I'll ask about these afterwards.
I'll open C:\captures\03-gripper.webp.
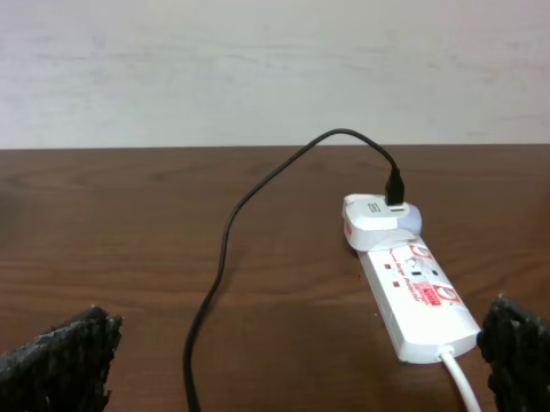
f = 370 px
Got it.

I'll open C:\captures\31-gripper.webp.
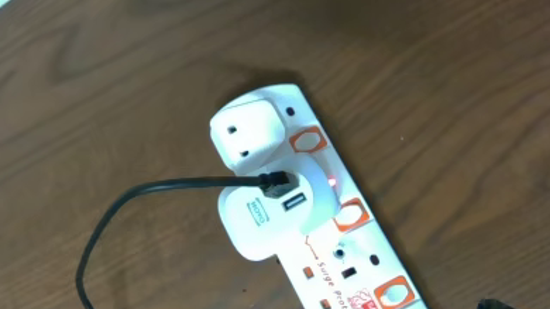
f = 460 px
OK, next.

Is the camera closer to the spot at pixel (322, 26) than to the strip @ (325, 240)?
no
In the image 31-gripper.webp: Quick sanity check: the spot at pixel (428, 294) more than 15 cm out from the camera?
yes
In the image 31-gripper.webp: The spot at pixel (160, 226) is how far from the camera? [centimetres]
The spot at pixel (160, 226) sits about 34.0 cm away.
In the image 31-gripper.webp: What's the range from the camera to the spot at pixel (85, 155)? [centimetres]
Approximately 36.3 cm.
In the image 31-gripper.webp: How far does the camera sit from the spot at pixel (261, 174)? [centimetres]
Close to 26.6 cm.
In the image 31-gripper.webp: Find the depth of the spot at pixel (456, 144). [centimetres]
I'd say 31.2 cm.
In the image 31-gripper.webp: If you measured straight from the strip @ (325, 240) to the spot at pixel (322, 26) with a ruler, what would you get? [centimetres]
Looks like 15.6 cm.
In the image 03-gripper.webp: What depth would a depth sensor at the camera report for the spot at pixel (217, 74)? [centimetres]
About 55.9 cm from the camera.
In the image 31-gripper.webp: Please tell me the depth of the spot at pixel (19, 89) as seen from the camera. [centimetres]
Roughly 38.8 cm from the viewpoint.
